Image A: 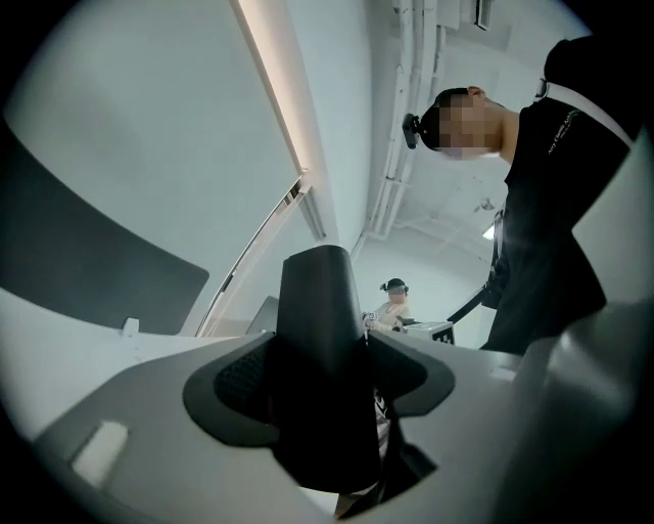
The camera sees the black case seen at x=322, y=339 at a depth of ten centimetres.
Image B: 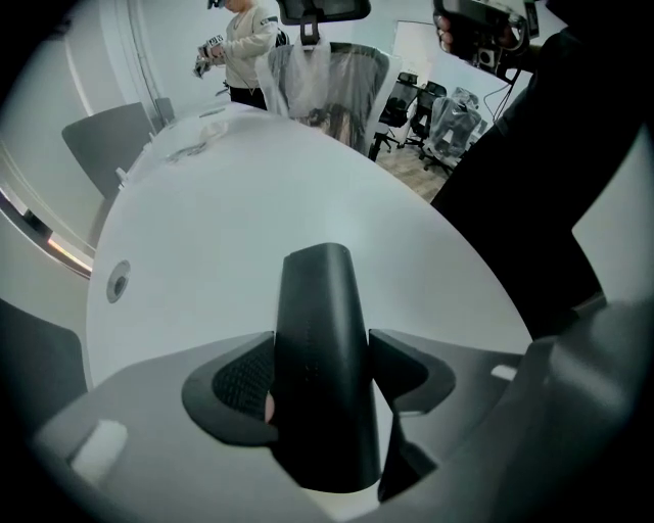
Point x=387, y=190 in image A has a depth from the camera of two hundred twenty-two centimetres.
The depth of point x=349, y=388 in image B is nine centimetres.
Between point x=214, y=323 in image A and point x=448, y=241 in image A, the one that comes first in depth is point x=214, y=323 in image A.
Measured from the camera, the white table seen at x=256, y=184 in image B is twenty-two centimetres away.
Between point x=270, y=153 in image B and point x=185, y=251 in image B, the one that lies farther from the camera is point x=270, y=153 in image B.
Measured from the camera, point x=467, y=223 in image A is two hundred sixty-five centimetres away.
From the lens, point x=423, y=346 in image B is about seven centimetres away.
